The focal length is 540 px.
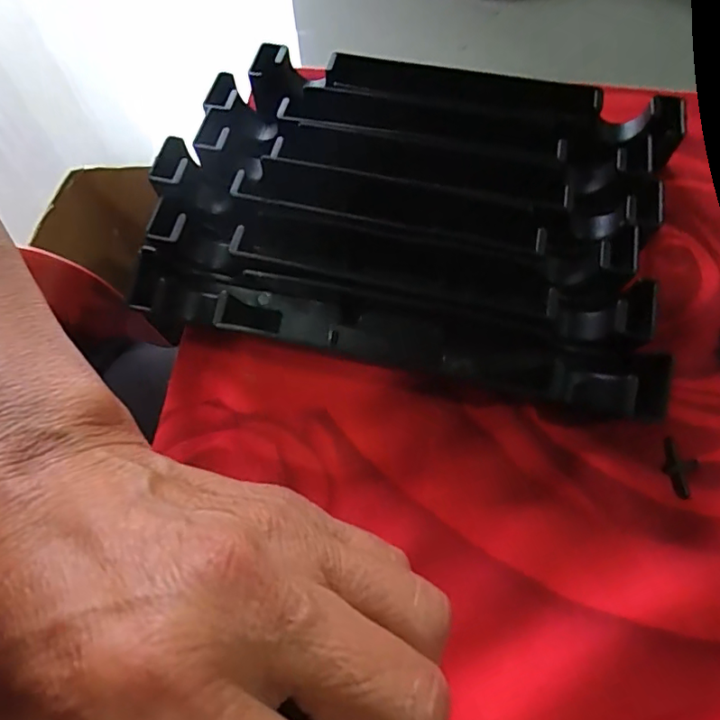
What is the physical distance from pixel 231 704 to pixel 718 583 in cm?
16.6

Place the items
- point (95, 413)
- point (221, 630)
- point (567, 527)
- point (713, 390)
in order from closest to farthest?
point (221, 630)
point (95, 413)
point (567, 527)
point (713, 390)

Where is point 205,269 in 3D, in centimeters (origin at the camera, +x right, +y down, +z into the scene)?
(-6.4, -3.8, 22.5)

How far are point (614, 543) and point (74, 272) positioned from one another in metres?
0.279

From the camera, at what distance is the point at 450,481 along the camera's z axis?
0.658ft

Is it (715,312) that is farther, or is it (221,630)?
(715,312)

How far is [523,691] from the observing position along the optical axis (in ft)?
0.557

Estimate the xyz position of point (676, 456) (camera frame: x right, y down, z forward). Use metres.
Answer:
(0.120, 0.036, 0.205)

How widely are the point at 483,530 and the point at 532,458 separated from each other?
0.034 meters

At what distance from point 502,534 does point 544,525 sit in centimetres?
1.6

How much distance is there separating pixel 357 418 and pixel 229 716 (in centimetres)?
12.4

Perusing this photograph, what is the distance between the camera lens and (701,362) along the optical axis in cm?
22.0

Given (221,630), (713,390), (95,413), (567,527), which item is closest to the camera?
(221,630)

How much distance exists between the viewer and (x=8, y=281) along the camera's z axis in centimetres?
18.7

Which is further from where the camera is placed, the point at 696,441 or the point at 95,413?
the point at 696,441

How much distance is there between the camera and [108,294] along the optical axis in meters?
0.298

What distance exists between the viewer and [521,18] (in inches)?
55.35

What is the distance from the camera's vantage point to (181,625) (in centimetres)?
10.0

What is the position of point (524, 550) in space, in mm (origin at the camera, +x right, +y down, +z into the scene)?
(58, 68, 192)

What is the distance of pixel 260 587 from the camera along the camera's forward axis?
109 mm

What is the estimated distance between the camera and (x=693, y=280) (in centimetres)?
23.7

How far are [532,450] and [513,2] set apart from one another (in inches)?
61.76

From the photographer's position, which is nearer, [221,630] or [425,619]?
[221,630]
